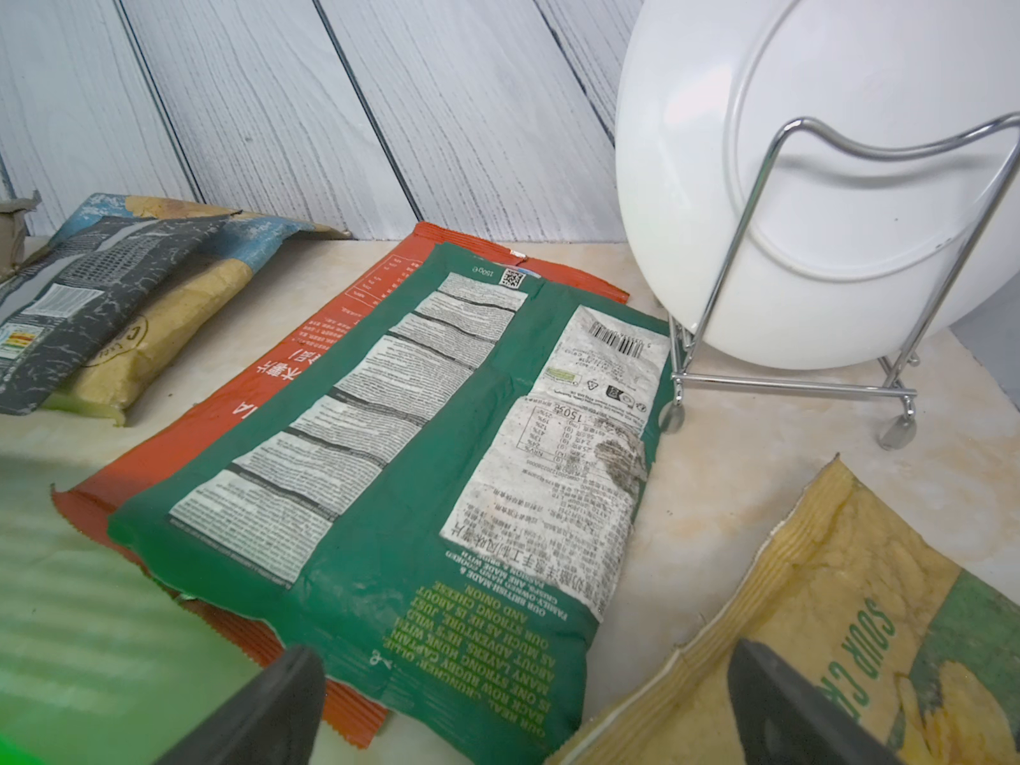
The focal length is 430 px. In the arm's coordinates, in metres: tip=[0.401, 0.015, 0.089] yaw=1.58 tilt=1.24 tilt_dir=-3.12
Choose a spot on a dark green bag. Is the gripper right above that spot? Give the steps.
Dark green bag: pixel (406, 516)
Going straight down, the gripper lands at: (537, 721)
Error right in the picture ≈ -0.052 m
Error up in the picture ≈ 0.060 m
Picture right, in the arm's axes = (cos(yaw), sin(yaw)) = (cos(1.58), sin(1.58)) = (-0.009, 1.000)
Picture up, in the arm's axes = (-sin(yaw), cos(yaw)) = (-1.000, -0.009)
Move = error right × picture right + error up × picture up = -0.052 × (-0.009, 1.000) + 0.060 × (-1.000, -0.009) = (-0.060, -0.053) m
Target = tip + move = (0.401, 0.015) + (-0.060, -0.053) = (0.341, -0.038) m
Distance to move = √((-0.060)² + (-0.053)²) = 0.080 m
Lined up (within 0.02 m)? 0.080 ≥ 0.02, so no
